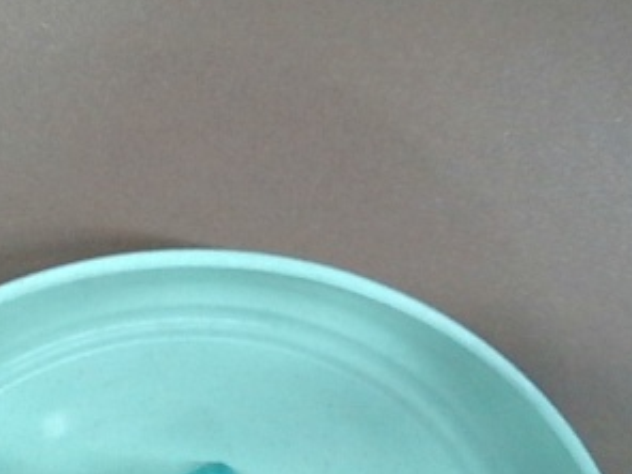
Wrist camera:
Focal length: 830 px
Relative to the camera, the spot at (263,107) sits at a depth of 17.9 centimeters.
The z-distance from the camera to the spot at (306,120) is 18.1 centimeters.
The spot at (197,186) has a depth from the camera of 17.8 centimeters.
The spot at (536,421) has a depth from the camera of 16.9 centimeters.
